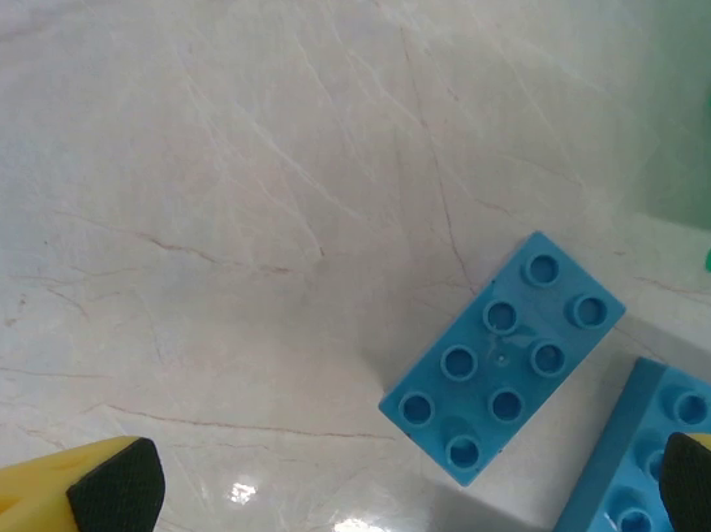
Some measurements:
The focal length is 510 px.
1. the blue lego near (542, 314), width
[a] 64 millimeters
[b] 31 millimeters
b
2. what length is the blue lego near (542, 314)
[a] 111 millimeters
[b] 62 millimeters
b
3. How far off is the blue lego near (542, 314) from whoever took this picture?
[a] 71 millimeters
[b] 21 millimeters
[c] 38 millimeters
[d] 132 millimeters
d
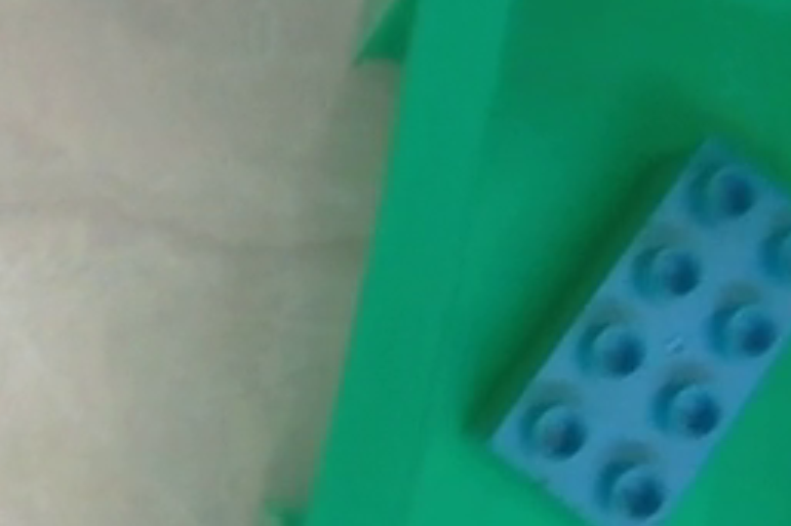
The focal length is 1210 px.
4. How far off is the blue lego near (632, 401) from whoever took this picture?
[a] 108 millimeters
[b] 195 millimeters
b
